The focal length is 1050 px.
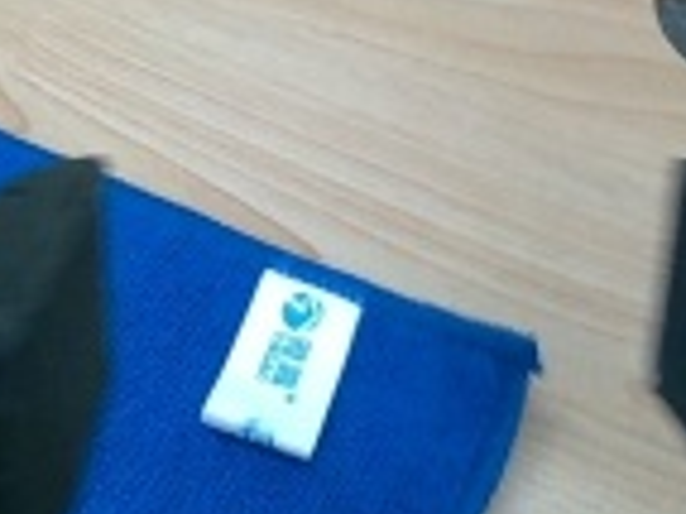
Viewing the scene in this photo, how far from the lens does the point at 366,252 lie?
0.686 feet

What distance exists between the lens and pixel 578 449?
189mm

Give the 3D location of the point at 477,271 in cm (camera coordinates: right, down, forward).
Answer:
(2.6, 0.2, 20.7)

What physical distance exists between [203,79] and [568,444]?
0.360ft

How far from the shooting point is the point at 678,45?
23.5 cm

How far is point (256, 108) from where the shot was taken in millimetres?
227

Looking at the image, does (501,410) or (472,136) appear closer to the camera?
(501,410)

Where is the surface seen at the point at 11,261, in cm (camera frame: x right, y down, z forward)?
(-2.6, 0.0, 8.0)

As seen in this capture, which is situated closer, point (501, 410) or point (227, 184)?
point (501, 410)

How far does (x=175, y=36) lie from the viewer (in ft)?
0.779

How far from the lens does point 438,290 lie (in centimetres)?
20.5

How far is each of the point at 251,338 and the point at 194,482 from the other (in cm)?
2.9

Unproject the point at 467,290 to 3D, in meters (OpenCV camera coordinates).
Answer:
(0.024, 0.006, 0.205)

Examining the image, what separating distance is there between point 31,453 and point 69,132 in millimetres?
161

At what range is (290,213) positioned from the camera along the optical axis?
214 millimetres

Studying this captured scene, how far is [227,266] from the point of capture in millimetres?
206

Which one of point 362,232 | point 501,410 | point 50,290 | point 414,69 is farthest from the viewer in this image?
point 414,69

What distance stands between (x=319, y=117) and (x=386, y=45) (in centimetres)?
2.5

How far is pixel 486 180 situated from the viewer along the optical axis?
0.217 metres

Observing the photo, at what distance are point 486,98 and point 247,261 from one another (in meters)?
0.065

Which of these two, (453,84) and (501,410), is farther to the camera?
(453,84)

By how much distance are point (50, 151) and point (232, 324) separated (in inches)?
2.31

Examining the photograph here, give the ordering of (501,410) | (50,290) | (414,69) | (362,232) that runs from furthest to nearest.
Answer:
1. (414,69)
2. (362,232)
3. (501,410)
4. (50,290)
